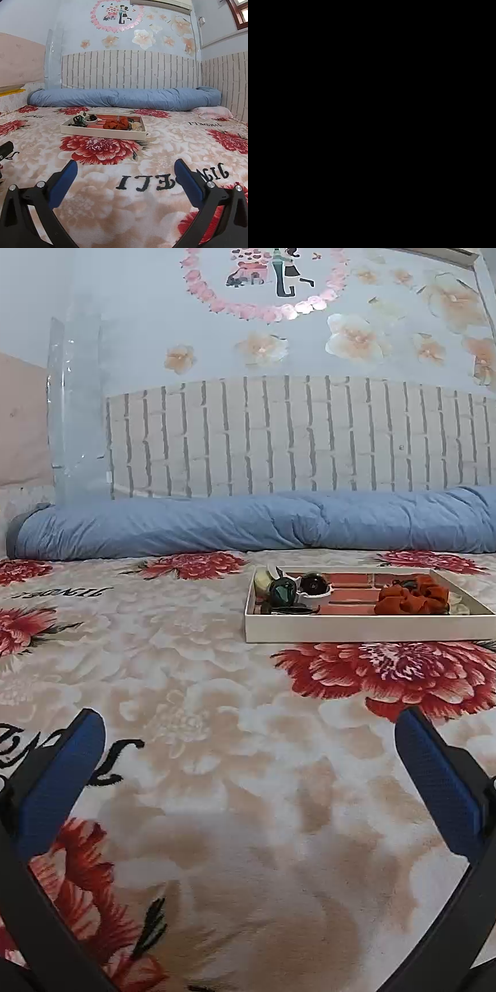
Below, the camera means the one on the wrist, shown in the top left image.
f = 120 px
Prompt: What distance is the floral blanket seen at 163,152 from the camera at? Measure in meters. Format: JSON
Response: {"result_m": 0.326}

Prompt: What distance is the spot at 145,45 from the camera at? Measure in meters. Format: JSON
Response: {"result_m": 1.163}

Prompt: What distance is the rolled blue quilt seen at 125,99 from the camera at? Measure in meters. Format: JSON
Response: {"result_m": 0.939}

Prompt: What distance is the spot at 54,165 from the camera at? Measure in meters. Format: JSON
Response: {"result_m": 0.242}

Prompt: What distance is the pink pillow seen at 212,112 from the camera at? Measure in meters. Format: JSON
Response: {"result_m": 0.775}

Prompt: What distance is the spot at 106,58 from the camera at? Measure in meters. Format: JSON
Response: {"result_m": 1.229}

